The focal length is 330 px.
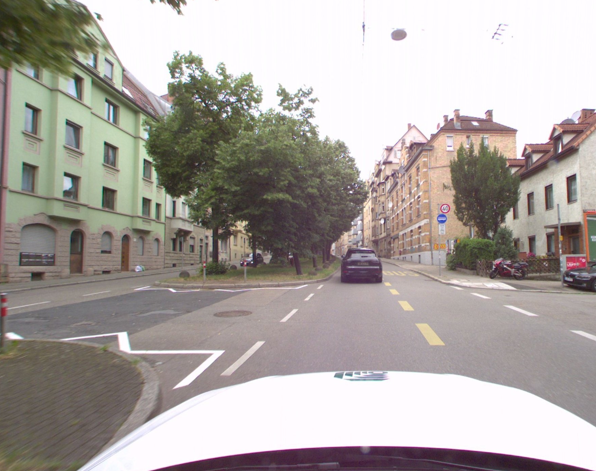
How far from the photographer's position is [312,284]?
49.0 feet

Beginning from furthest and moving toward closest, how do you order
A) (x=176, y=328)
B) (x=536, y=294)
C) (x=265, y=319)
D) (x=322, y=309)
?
(x=536, y=294) > (x=322, y=309) > (x=265, y=319) > (x=176, y=328)

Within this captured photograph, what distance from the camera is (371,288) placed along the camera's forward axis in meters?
12.5

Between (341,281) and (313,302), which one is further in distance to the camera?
(341,281)

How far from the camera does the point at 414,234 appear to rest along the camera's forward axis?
119 feet

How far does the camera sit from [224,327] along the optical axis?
676 centimetres

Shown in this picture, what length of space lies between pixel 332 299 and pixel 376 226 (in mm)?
56346

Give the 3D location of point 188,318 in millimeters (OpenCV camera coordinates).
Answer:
(-2357, 1842, 7870)

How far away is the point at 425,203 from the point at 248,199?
21294mm

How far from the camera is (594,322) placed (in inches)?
243

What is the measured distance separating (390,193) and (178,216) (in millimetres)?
31860

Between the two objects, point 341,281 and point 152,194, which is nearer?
point 341,281

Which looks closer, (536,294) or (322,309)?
(322,309)

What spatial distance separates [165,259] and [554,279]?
104 feet

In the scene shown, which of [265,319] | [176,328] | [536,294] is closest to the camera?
[176,328]

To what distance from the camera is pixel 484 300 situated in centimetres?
926

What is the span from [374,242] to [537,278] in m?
51.0

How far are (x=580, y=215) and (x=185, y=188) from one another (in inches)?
866

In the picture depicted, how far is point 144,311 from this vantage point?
9.04 meters

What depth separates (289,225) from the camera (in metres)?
17.3

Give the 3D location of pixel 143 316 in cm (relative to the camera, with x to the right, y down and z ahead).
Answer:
(-347, 187, 833)

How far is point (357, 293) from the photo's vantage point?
36.6ft

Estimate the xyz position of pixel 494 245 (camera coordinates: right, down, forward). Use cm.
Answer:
(1113, 53, 1705)
